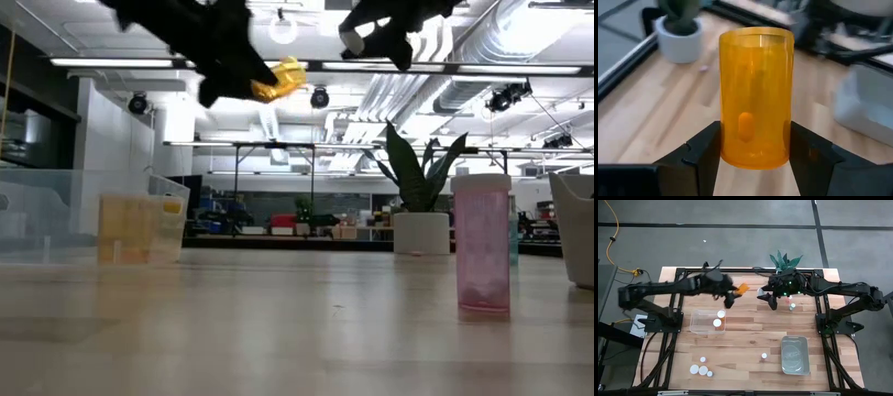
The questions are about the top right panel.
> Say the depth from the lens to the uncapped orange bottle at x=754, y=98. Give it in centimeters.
8.4
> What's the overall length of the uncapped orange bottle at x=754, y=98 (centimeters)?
6.9
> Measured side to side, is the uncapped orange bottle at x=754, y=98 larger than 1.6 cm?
yes
